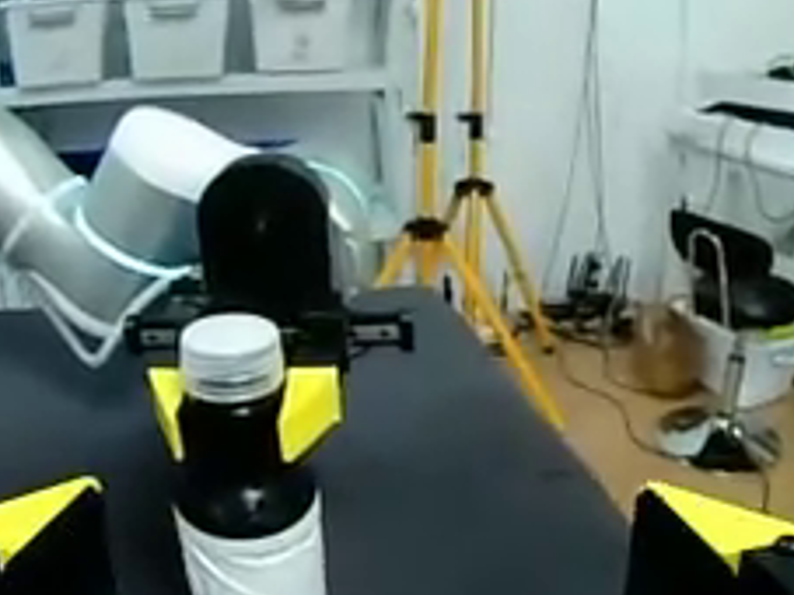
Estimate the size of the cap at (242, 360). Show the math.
Physical span ≈ 3.8 cm
Edge pixels: (180, 360), (281, 360)
Span in the image = 281 - 180 = 101 px
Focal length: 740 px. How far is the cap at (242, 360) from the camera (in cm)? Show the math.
Depth = focal length * physical span / span in the image = 740 * 3.8 / 101 = 27.8 cm
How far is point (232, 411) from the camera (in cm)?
26.8
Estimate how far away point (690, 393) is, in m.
2.147
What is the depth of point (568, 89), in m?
2.523
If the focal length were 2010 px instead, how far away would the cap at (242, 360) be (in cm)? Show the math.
Depth = focal length * physical span / span in the image = 2010 * 3.8 / 101 = 75.6 cm
